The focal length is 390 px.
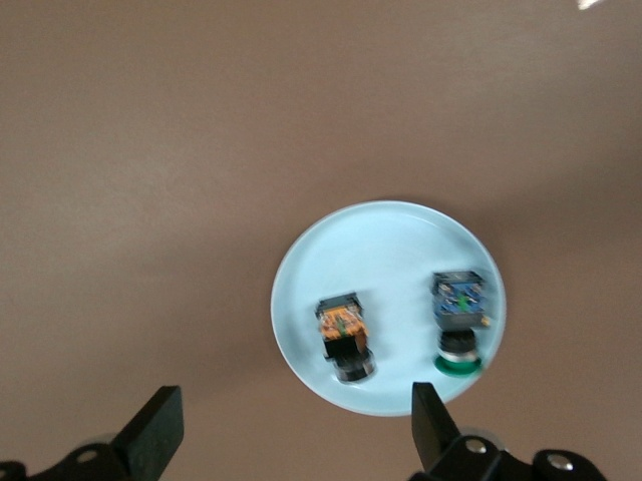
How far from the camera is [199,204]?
32.1 centimetres

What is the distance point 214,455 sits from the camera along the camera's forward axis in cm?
38.0

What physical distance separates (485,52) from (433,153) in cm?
7.8

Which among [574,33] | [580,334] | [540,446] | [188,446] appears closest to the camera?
[574,33]

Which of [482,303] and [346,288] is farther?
[346,288]

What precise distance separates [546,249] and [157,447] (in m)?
0.298

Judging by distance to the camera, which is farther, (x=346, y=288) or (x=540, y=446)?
(x=540, y=446)

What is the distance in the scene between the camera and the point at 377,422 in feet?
1.165

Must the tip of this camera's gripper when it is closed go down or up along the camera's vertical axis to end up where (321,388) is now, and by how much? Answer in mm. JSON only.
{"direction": "down", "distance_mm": 61}

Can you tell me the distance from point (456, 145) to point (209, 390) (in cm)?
30.4

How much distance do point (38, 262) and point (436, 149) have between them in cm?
35.7

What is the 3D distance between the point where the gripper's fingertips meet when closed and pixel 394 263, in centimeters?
17.2

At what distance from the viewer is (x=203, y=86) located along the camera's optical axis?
0.298 meters

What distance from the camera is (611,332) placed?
316 millimetres

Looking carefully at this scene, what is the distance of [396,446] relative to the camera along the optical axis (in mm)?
359

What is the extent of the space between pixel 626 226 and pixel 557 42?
0.148 m

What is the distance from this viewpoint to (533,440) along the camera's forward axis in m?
0.345

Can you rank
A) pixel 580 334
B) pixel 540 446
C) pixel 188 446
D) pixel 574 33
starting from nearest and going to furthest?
pixel 574 33 → pixel 580 334 → pixel 540 446 → pixel 188 446

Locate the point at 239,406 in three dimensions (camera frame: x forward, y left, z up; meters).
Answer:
(0.364, 0.080, -0.152)

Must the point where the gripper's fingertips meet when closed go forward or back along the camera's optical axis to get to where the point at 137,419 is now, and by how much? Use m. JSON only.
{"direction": "back", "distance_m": 0.042}

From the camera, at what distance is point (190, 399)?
0.367 metres

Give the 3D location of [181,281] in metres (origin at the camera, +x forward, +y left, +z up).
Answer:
(0.339, 0.125, -0.032)

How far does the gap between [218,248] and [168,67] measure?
146 mm

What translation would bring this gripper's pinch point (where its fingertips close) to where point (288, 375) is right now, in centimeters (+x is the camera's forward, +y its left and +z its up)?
(18.7, 2.2, -5.6)

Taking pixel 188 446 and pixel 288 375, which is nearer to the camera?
pixel 288 375

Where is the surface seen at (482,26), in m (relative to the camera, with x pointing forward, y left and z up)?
(0.272, -0.111, 0.154)

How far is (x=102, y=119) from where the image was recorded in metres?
0.311
